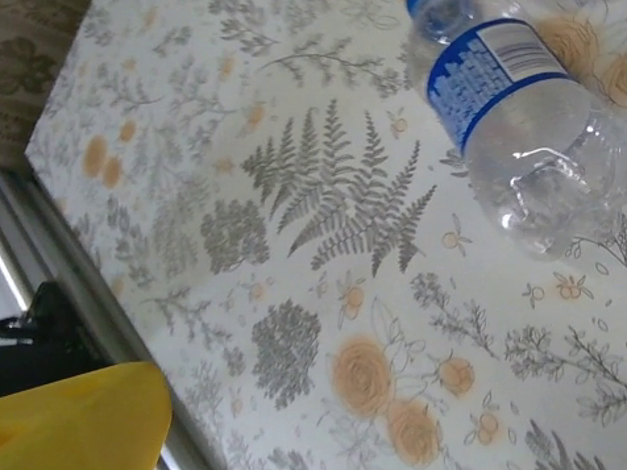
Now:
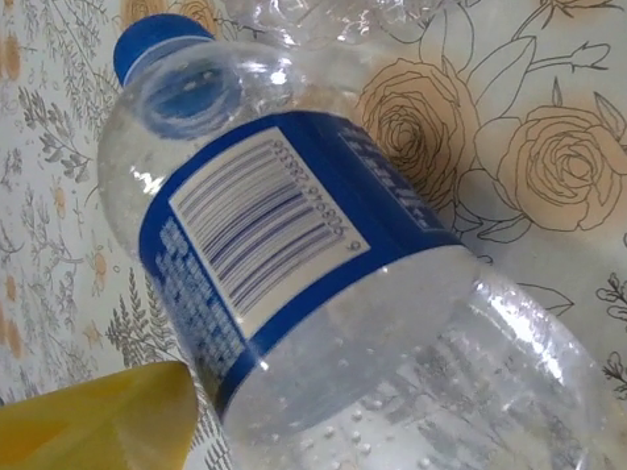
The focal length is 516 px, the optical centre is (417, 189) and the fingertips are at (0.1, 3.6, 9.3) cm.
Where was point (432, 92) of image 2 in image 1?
[576, 37]
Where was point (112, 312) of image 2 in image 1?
[255, 149]
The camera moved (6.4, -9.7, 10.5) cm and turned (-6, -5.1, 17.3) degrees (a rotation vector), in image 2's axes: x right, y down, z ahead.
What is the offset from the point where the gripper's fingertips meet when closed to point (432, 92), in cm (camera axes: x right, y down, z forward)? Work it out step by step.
Match in image 1: (576, 37)
Lens distortion: small
Without the rotation = (576, 37) rotated by (6, 5.1, -17.3) degrees = (570, -80)
Disparity in y = -80 - 92 = -172 px
Pixels from centre = -80 - 189 = -269 px
Depth = (focal length * move down - pixels from centre * move ahead) / disparity = (516 * (-9.7) - (-269) * 10.5) / (-172) = (-5005.2 - (-2824.5)) / (-172) = -2180.7 / (-172) = 12.7 cm
Right of the camera = (x - centre x) * depth / focal length = (432 - 417) * 12.7 / 516 = 0.4 cm
Down from the camera = (y - centre y) * depth / focal length = (92 - 189) * 12.7 / 516 = -2.4 cm
Offset = (right, down, depth) - fingertips = (0.4, -2.4, 12.7) - (0.1, 3.6, 9.3) = (0.3, -6.0, 3.4) cm
Would closing now pinch that exact spot? no
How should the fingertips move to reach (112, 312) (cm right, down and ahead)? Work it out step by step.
Match in image 1: (255, 149)
Lens distortion: small
Without the rotation = (255, 149) rotated by (6, 5.1, -17.3) degrees = (290, 139)
Disparity in x = 290 - 112 = 178 px
Pixels from centre = 290 - 417 = -127 px
Depth = (focal length * move right - pixels from centre * move ahead) / disparity = (516 * 6.4 - (-127) * 10.5) / 178 = (3302.4 - (-1333.5)) / 178 = 4635.9 / 178 = 26.0 cm
Right of the camera ~ -15.6 cm
Down from the camera ~ 6.3 cm
Offset = (right, down, depth) - fingertips = (-15.6, 6.3, 26.0) - (0.1, 3.6, 9.3) = (-15.7, 2.7, 16.7) cm
Would closing now pinch that exact spot? no
